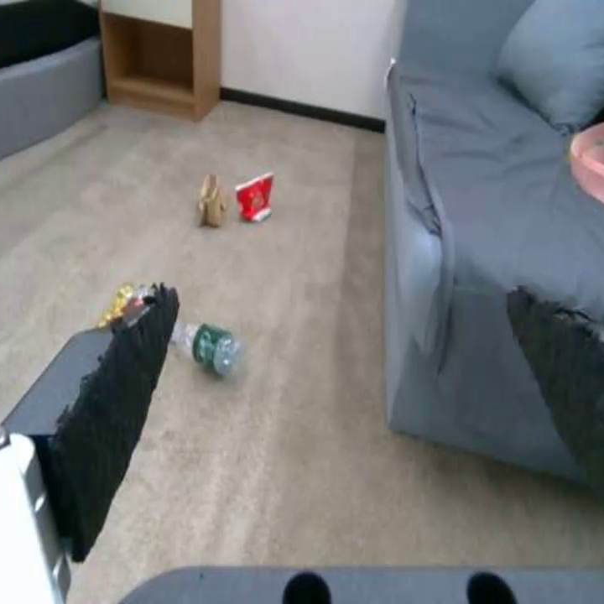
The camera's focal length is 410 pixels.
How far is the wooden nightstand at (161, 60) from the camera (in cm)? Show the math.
Physical span ≈ 48.6 cm
Opposite edges: (104, 60), (219, 60)
Span in pixels = 219 − 104 = 115 px
Distance from the camera = focal length × physical span ÷ span in pixels = 410 × 48.6 ÷ 115 = 173.3 cm
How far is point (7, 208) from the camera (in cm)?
108.9
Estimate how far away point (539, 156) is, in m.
0.92
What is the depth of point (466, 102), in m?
1.18
